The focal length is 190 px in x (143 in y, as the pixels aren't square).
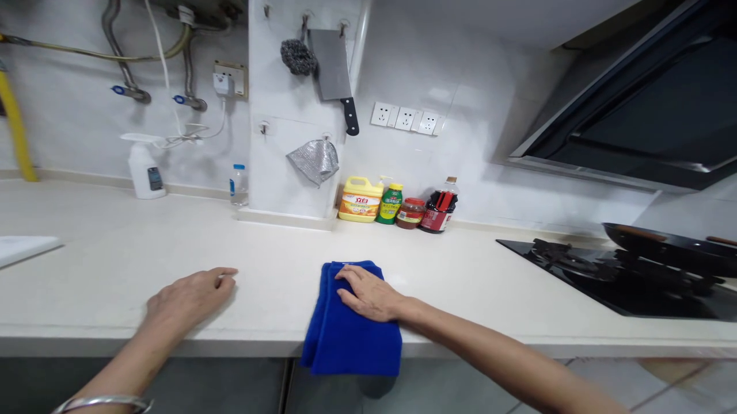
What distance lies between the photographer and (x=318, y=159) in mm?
482

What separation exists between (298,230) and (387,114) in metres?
0.593

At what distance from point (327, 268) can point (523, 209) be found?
0.959m

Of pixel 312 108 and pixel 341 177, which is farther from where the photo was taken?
pixel 341 177

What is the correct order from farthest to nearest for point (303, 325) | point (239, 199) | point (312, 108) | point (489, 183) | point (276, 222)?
point (489, 183) → point (239, 199) → point (276, 222) → point (312, 108) → point (303, 325)

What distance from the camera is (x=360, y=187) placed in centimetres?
69.7

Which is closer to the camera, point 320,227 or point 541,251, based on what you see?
point 320,227

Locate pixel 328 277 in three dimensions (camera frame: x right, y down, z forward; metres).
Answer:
(-0.091, 0.186, 0.373)

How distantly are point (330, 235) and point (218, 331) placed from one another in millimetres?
353

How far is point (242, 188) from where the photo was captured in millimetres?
715

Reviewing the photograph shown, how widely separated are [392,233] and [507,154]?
2.068 ft

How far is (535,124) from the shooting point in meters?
0.712

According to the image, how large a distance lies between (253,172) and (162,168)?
17.91 inches

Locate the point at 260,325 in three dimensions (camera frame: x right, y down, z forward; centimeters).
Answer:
(-15.9, 22.0, 26.3)

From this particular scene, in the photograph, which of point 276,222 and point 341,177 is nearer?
point 276,222

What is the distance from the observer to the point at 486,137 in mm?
722

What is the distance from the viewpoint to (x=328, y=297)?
0.323 m

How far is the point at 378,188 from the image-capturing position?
2.335 ft

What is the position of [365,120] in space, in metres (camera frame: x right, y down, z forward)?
(-0.030, -0.399, 0.659)

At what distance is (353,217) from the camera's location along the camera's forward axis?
2.407 ft

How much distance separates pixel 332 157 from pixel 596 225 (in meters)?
1.517

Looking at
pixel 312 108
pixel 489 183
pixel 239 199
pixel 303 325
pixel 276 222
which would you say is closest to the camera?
pixel 303 325

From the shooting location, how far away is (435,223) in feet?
2.423
